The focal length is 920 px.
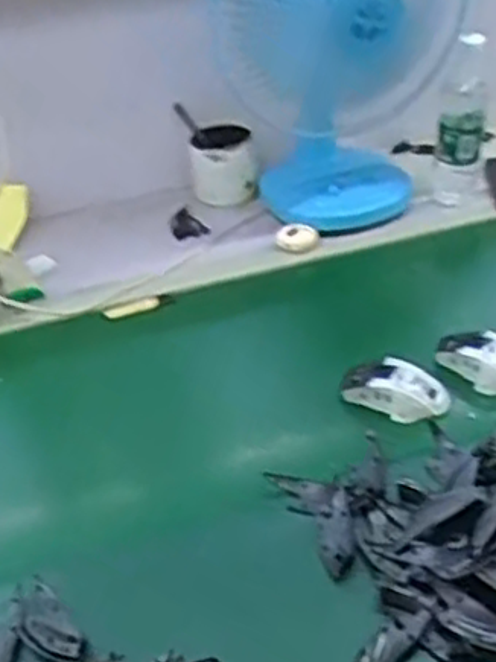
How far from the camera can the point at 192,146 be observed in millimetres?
1349

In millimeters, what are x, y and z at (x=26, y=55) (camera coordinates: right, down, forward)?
(-314, -392, 1369)

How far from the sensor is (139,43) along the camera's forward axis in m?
1.303

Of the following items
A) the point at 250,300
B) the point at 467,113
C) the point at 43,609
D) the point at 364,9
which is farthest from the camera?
the point at 467,113

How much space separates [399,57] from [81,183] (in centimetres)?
54.8

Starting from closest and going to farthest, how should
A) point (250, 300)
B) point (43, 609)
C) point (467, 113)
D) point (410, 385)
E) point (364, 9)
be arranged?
point (43, 609) → point (410, 385) → point (364, 9) → point (250, 300) → point (467, 113)

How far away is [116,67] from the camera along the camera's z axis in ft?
4.415

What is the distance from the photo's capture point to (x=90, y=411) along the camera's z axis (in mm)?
1072

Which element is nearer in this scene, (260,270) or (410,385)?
(410,385)

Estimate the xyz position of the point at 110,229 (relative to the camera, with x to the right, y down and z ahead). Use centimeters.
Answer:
(-18.5, -13.7, 127.6)

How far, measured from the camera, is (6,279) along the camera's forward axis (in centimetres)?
120.8

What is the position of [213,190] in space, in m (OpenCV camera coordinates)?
(-0.048, -0.201, 1.354)

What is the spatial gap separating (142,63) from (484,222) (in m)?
0.531

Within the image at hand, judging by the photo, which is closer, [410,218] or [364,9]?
[364,9]

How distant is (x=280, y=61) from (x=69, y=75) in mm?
368

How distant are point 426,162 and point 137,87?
0.427m

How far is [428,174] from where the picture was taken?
1336 millimetres

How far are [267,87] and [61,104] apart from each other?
0.368 m

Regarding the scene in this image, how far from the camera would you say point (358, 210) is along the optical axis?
4.296ft

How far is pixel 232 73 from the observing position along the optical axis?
120.2 centimetres

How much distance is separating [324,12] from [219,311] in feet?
1.201

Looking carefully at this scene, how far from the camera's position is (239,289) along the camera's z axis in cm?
117.5

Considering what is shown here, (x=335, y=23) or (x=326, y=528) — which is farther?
(x=335, y=23)
